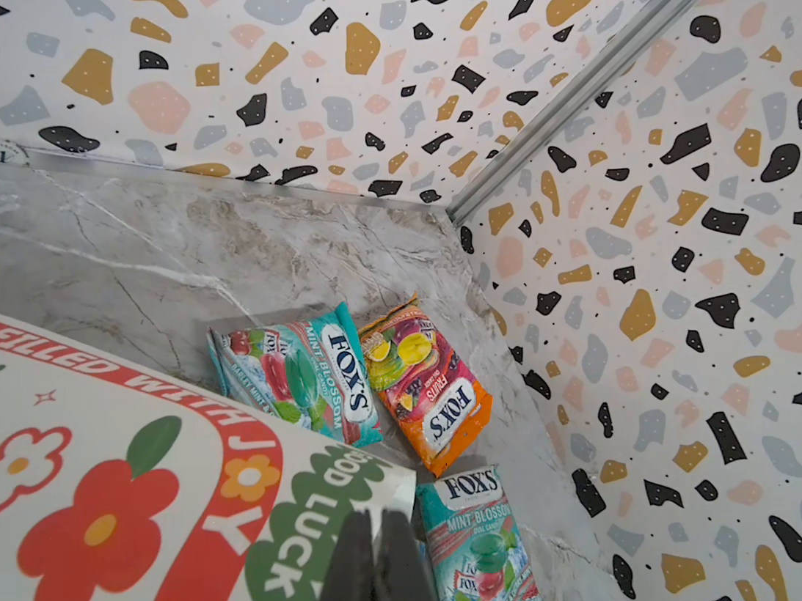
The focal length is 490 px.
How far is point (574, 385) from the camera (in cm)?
71.6
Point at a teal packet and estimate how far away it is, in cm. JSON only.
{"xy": [487, 590], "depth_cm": 45.7}
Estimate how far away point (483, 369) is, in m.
0.655
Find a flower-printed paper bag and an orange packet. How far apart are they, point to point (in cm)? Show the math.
Flower-printed paper bag: at (27, 510), depth ≈ 15.0 cm
Orange packet: at (423, 382), depth ≈ 53.5 cm
Difference across the image ≈ 16.0 cm
Depth difference = 53.5 - 15.0 = 38.5 cm
Total distance = sqrt(difference across the image^2 + depth difference^2) = sqrt(16.0^2 + 38.5^2) = 41.7 cm
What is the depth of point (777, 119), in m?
0.546
